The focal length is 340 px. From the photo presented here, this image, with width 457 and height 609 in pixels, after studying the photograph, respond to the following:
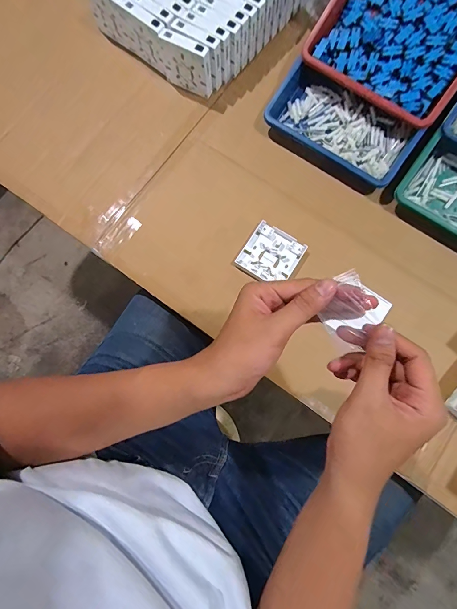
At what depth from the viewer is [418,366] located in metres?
0.273

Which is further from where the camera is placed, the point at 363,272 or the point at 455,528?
the point at 455,528

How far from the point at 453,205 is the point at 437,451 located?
14.91 inches

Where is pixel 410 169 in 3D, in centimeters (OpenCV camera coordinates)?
(28.9, -21.4, 53.7)

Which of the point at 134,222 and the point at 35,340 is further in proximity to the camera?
the point at 35,340

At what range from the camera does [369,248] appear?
56.2 cm

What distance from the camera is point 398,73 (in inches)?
20.79

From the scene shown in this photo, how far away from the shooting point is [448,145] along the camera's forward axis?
54.1cm

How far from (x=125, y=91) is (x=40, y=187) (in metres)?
0.242

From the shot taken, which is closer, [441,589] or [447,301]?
[447,301]

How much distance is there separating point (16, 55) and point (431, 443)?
102.3cm

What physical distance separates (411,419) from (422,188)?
0.439 metres

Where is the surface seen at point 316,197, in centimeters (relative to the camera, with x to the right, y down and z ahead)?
(15.0, -18.3, 57.9)

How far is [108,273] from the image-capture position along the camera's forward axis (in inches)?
49.82

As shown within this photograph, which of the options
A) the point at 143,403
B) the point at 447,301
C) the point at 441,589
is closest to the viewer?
the point at 143,403

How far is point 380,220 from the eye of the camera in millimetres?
565

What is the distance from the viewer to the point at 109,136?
0.604 meters

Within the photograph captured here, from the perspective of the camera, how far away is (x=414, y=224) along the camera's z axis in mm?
560

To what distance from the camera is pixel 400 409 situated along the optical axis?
263mm

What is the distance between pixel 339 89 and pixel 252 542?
693 millimetres

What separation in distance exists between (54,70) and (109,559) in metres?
0.813

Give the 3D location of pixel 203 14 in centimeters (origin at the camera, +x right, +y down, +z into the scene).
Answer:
(-4.1, -47.4, 55.3)

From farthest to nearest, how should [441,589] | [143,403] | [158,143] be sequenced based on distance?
[441,589] → [158,143] → [143,403]
